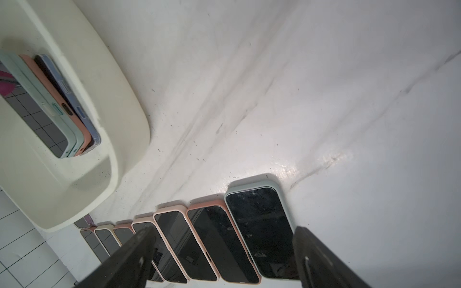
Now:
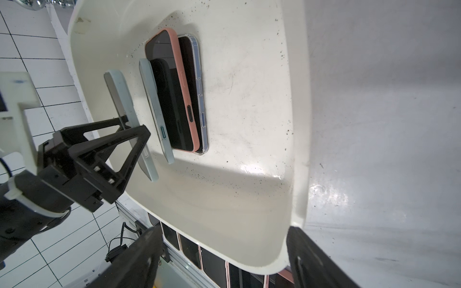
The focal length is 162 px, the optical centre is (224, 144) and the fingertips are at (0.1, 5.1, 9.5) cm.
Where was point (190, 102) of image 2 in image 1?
[64, 101]
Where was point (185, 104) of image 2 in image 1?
[59, 102]
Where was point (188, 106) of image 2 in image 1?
[63, 104]
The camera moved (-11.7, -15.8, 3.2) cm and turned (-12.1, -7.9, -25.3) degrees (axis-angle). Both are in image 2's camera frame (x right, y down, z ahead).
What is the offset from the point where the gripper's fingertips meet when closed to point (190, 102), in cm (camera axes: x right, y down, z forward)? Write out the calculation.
Same point in image 1: (64, 101)
Lens distortion: small
Without the rotation = (64, 101) rotated by (12.1, 7.9, 25.3) degrees = (126, 7)
Shift in y = 7 - 102 = -95 px
Pixels from centre = 7 - 144 = -137 px
Depth = (focal length × move down - pixels from centre × move ahead) / shift = (162 × (-15.8) - (-137) × 3.2) / (-95) = (-2559.6 - (-438.4)) / (-95) = -2121.2 / (-95) = 22.3 cm
Right of the camera ≈ -4.7 cm
Down from the camera ≈ -5.3 cm
From the fingertips = (right, down, depth) - fingertips = (-4.7, -5.3, 22.3) - (0.1, 5.1, 9.5) = (-4.8, -10.4, 12.8) cm
Would closing now pinch that exact spot? no
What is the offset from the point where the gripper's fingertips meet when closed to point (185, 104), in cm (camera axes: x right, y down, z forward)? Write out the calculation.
Same point in image 1: (59, 102)
Lens distortion: small
Without the rotation = (59, 102) rotated by (12.1, 7.9, 25.3) degrees = (122, 6)
Shift in y = 6 - 104 = -98 px
Pixels from centre = 6 - 144 = -138 px
Depth = (focal length × move down - pixels from centre × move ahead) / shift = (162 × (-15.8) - (-138) × 3.2) / (-98) = (-2559.6 - (-441.6)) / (-98) = -2118 / (-98) = 21.6 cm
Right of the camera ≈ -5.2 cm
Down from the camera ≈ -5.0 cm
From the fingertips = (right, down, depth) - fingertips = (-5.2, -5.0, 21.6) - (0.1, 5.1, 9.5) = (-5.3, -10.1, 12.1) cm
Would closing now pinch that exact spot? no
